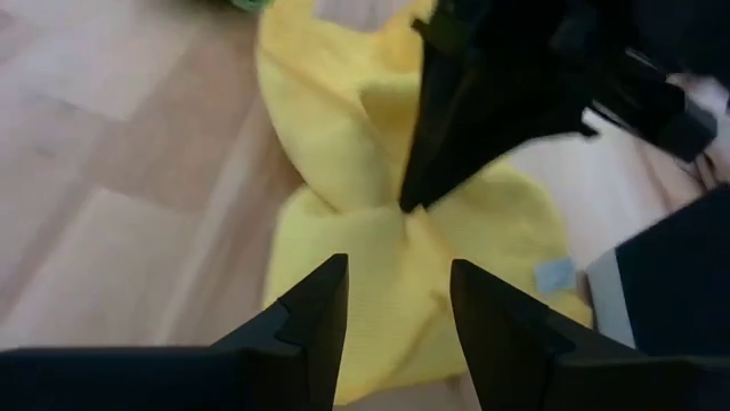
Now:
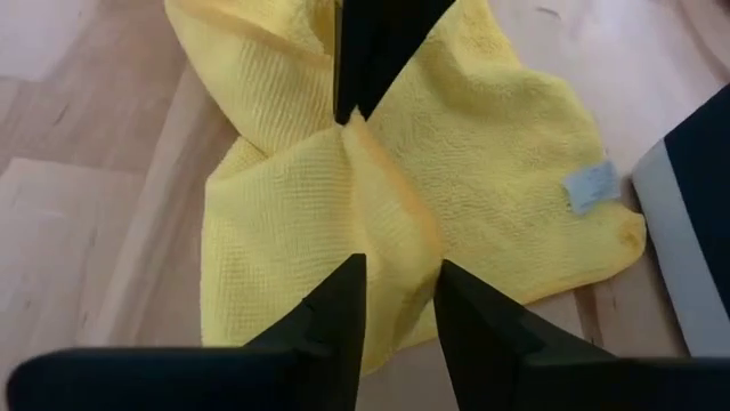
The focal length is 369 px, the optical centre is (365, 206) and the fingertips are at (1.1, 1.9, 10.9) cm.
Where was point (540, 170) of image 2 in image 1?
[518, 256]
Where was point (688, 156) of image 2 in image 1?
[633, 268]
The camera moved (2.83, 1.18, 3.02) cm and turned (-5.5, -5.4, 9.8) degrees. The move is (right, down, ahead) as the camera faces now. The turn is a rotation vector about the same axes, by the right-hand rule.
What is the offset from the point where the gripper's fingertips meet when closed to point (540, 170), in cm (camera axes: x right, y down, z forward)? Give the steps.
Same point in image 1: (518, 256)
Lens distortion: small
Corrected for the turn = (518, 256) rotated by (5.5, 5.4, -9.8) degrees = (563, 191)
Disparity in x = 563 - 540 = 23 px
Pixels from centre = 563 - 365 = 198 px
Depth = (focal length × move right - pixels from centre × move ahead) / disparity = (369 × 2.83 - 198 × 3.02) / 23 = (1044.27 - 597.96) / 23 = 446.31 / 23 = 19.4 cm
Right of the camera = (x - centre x) × depth / focal length = (540 - 365) × 19.4 / 369 = 9.2 cm
Down from the camera = (y - centre y) × depth / focal length = (170 - 206) × 19.4 / 369 = -1.9 cm
From the fingertips = (right, down, depth) - fingertips = (9.2, -1.9, 19.4) - (1.1, 1.9, 10.9) = (8.1, -3.8, 8.5) cm
Is that point where the fingertips would close? no
